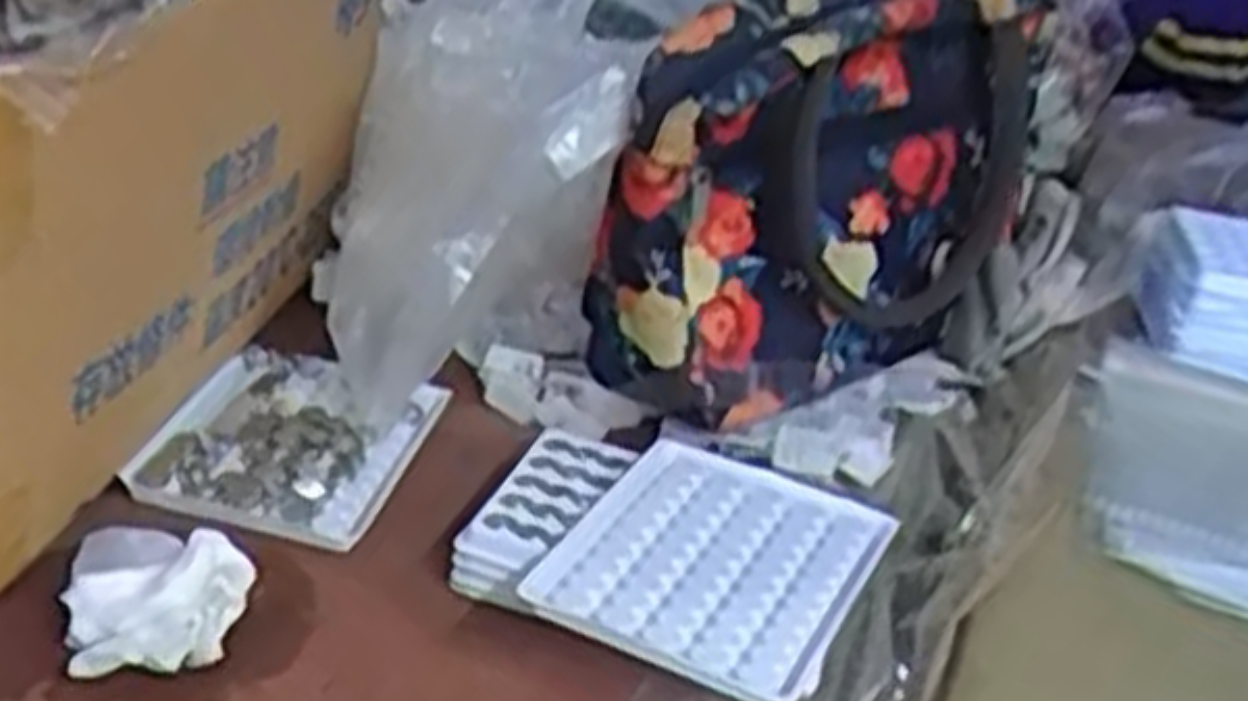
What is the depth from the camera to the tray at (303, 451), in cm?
62.1
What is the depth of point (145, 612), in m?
0.497
